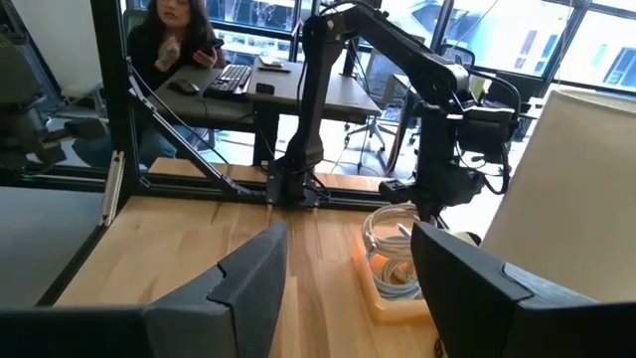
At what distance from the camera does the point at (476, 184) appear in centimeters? 49 cm.
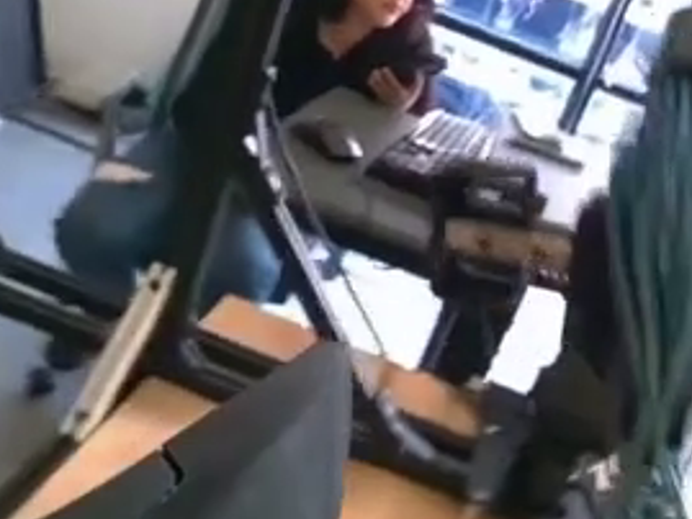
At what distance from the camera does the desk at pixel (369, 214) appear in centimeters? 114 cm.
